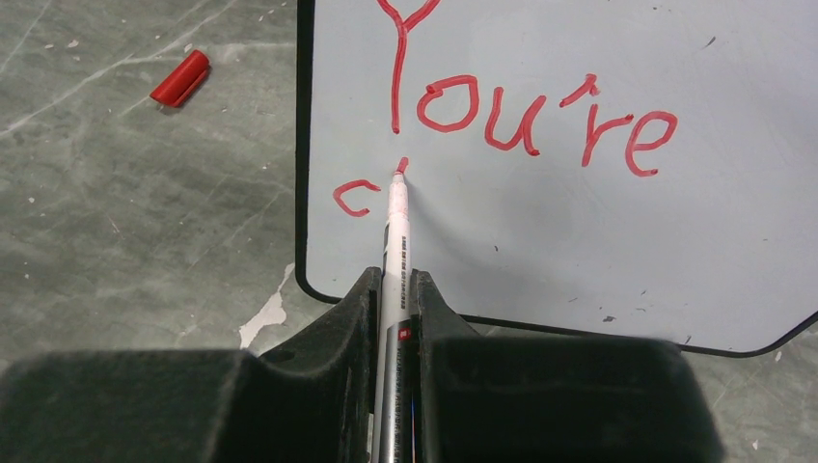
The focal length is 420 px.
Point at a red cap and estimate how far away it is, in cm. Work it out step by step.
Pixel: (188, 74)
Edges: (162, 103), (206, 56)
Span in pixels = √((206 − 162)² + (103 − 56)²) = 64 px
True span ≈ 4.1 cm
Distance = focal length × true span / span in pixels = 420 × 4.1 / 64 = 26.9 cm
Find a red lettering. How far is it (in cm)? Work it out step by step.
Pixel: (464, 79)
Edges: (416, 112), (478, 97)
Span in pixels = √((478 − 416)² + (112 − 97)²) = 64 px
True span ≈ 2.5 cm
Distance = focal length × true span / span in pixels = 420 × 2.5 / 64 = 16.4 cm
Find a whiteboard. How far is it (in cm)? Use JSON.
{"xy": [648, 243], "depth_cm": 20.8}
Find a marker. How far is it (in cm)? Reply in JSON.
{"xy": [393, 399], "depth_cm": 10.7}
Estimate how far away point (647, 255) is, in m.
0.21
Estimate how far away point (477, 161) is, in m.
0.18
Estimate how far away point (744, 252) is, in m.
0.21
